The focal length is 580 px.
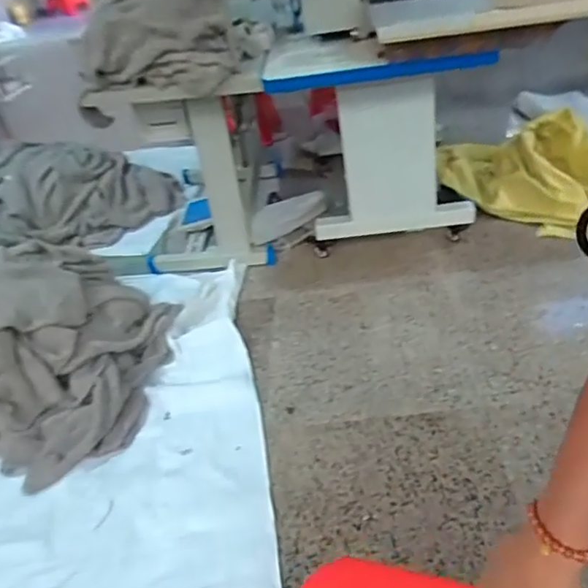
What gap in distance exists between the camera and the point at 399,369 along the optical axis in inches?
63.43

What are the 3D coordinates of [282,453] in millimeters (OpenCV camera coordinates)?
(-29, 408, 1475)

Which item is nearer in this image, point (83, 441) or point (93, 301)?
point (83, 441)

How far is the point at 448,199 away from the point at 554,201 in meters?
0.38

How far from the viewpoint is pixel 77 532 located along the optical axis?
4.539ft

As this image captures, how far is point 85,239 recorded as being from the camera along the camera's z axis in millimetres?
2307

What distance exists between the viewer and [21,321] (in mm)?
1631

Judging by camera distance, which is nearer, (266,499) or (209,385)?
(266,499)

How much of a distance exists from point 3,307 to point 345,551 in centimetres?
108.4

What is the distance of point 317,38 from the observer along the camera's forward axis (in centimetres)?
177.8

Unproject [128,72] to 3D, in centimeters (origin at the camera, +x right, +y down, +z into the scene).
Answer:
(-42.4, -57.1, 157.1)

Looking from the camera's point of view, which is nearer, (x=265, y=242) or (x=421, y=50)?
(x=421, y=50)

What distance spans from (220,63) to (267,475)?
108.2cm

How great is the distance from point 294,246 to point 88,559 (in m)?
1.22

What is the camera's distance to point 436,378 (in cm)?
157.0

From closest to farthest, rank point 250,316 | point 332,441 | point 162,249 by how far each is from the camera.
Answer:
1. point 332,441
2. point 250,316
3. point 162,249

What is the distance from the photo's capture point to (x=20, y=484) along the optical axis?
1.51 metres

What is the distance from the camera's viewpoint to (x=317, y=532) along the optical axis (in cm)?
128.2

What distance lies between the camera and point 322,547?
1.25m

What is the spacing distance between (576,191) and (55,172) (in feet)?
6.61

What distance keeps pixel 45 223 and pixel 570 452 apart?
7.578 feet

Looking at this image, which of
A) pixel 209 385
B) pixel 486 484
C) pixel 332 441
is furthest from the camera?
pixel 209 385

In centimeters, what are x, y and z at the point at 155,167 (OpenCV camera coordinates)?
(-59.6, -54.7, 261.5)
